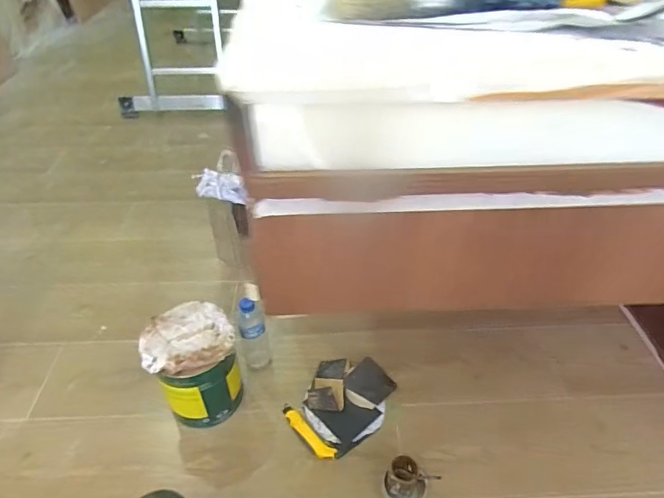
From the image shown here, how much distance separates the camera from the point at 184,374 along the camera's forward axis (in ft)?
2.653

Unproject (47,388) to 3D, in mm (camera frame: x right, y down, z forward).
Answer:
(-649, 318, 1006)

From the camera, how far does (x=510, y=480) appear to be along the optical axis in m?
0.857

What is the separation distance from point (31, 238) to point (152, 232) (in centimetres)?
35.9

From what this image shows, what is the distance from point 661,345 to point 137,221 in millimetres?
1543

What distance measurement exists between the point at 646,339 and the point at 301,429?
2.870ft

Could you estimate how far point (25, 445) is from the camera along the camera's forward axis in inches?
36.31

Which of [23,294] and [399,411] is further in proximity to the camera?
[23,294]

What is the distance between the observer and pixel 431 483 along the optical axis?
0.857 m

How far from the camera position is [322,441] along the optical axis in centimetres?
90.8

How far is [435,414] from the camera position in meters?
0.934

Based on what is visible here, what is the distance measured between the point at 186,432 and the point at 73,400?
27.9cm

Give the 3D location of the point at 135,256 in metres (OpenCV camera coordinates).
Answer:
(-0.615, 0.024, 1.381)

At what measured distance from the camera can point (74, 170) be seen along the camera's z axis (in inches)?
68.37

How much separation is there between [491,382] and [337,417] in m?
0.358

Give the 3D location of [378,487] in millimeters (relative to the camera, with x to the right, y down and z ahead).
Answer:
(88, 452, 835)

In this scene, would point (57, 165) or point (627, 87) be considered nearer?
point (627, 87)

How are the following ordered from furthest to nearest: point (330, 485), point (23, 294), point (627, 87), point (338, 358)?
point (23, 294) → point (338, 358) → point (330, 485) → point (627, 87)

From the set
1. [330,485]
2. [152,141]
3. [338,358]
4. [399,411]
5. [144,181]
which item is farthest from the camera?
[152,141]

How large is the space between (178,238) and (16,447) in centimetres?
69.3

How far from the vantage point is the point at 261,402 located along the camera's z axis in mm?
975

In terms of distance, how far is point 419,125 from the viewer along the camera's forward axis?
0.293m

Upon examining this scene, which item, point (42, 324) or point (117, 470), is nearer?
point (117, 470)
